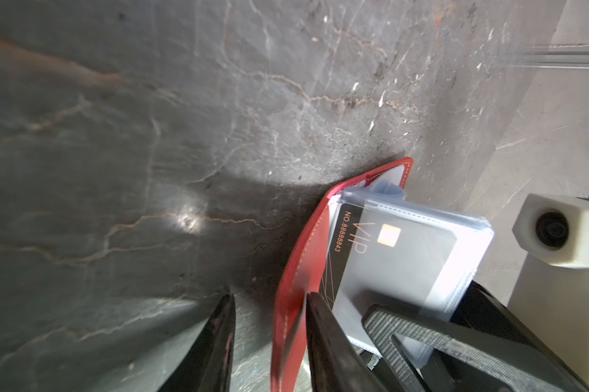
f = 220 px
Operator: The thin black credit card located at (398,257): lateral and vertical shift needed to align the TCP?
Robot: right: 2.6 inches, up: 0.1 inches
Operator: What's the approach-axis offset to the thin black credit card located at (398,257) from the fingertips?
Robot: 1.0 inches
